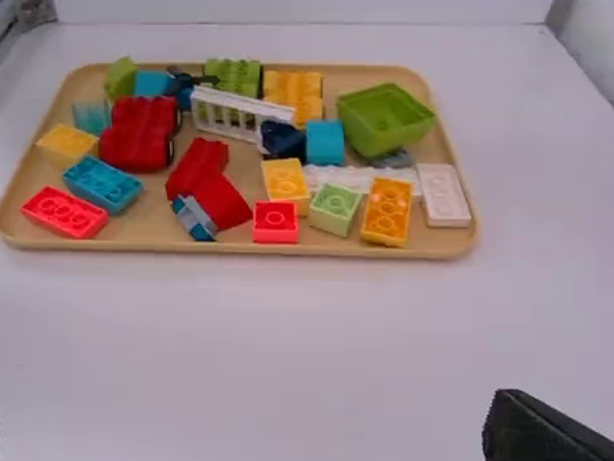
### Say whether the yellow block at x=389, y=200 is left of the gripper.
No

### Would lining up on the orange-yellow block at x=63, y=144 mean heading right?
No

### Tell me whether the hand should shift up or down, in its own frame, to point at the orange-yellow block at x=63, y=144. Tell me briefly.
Go down.

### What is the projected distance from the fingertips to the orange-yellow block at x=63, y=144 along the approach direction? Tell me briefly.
Estimated 37.0 cm.

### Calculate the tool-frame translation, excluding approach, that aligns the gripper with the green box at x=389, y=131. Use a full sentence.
It's 11.8 cm right and 3.6 cm down in the gripper's frame.

